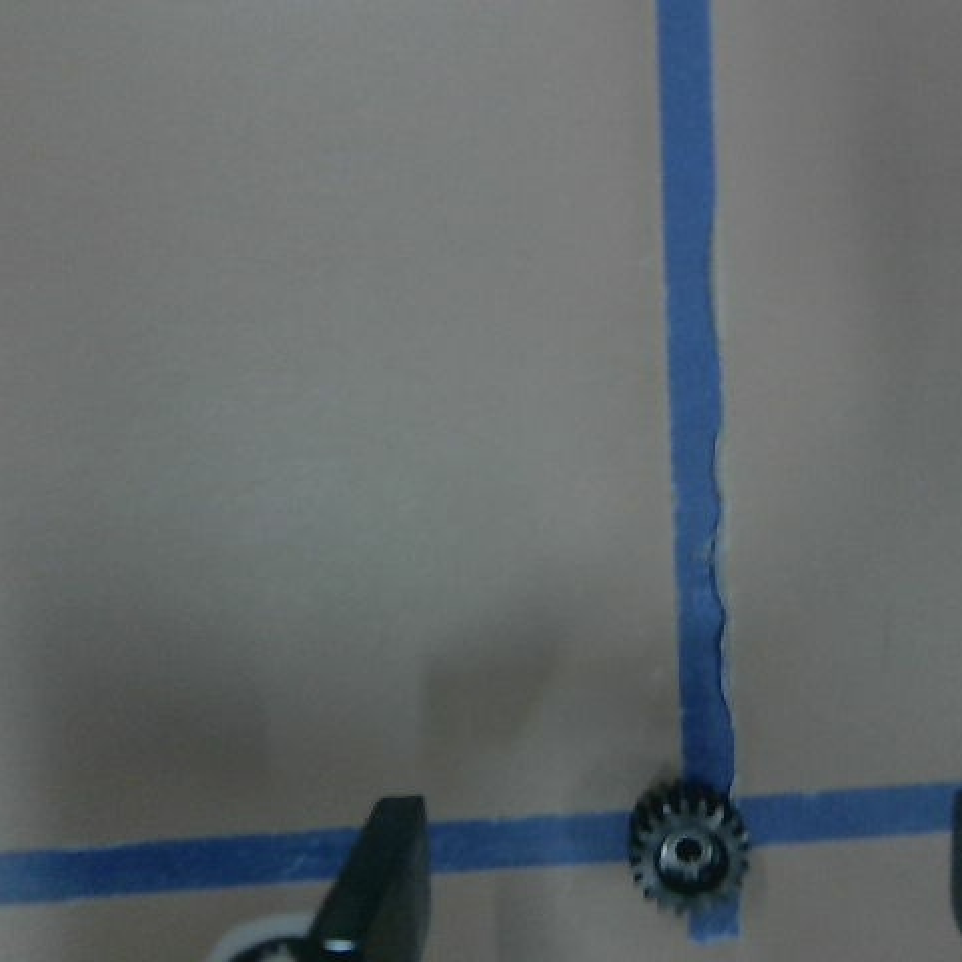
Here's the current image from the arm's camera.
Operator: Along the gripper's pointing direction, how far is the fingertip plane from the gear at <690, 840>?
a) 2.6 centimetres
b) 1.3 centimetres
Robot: b)
